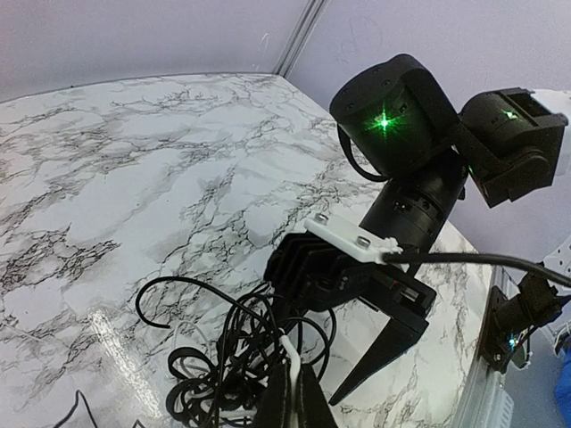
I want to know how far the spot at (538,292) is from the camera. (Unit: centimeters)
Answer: Around 34.1 centimeters.
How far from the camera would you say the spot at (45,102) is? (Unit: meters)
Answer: Around 0.320 meters.
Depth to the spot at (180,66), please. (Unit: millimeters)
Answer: Around 537 millimeters.
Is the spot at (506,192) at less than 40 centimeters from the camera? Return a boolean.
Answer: True
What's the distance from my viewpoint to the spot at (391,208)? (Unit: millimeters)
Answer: Around 199 millimeters.
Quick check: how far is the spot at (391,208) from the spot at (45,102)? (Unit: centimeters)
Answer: Around 47.8 centimeters.
